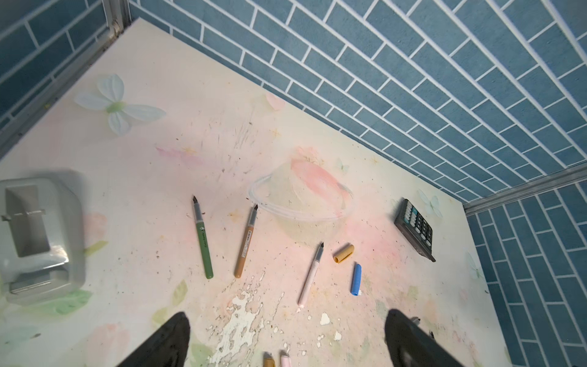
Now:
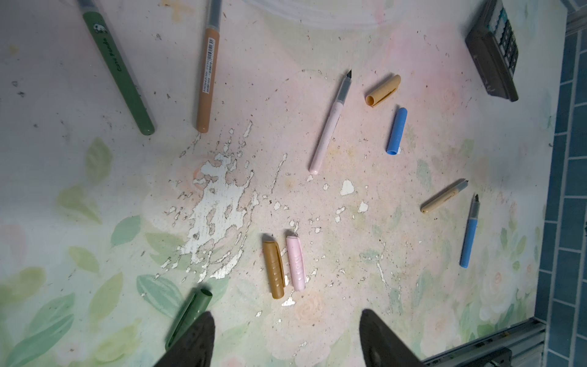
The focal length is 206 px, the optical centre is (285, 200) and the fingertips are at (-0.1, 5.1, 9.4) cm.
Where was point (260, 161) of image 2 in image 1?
[267, 297]
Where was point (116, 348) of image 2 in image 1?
out of view
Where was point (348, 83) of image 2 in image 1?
[321, 249]
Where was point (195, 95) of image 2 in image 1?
[236, 257]
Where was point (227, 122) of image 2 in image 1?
[251, 272]
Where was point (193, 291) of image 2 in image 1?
out of view
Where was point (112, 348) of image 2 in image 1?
out of view
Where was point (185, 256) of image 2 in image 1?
[211, 364]
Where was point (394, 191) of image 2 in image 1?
[361, 324]
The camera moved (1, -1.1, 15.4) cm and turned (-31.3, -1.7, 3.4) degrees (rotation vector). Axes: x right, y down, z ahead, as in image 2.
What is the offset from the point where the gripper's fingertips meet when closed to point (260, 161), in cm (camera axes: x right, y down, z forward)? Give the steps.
Same point in image 1: (267, 297)
Lens distortion: small, but non-square pixels can throw off triangulation
Estimated depth: about 20.9 cm
Right of the camera: about -2.6 cm
Down from the camera: about -3.7 cm
Offset = (right, down, depth) - fingertips = (-2.6, -3.7, 20.9) - (-0.1, 5.1, 9.4) = (-2.5, -8.8, 11.5) cm
Would the fingertips close on that exact spot? no
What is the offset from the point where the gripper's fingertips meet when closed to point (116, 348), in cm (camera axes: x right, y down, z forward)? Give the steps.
Same point in image 1: out of view, so can't triangulate
Estimated depth: about 16.9 cm
Right of the camera: about -14.0 cm
Down from the camera: about 11.3 cm
Offset = (right, down, depth) - fingertips = (-14.0, 11.3, 16.9) - (-0.1, 5.1, 9.4) = (-13.9, 6.2, 7.5) cm
Would the fingertips close on that exact spot? no
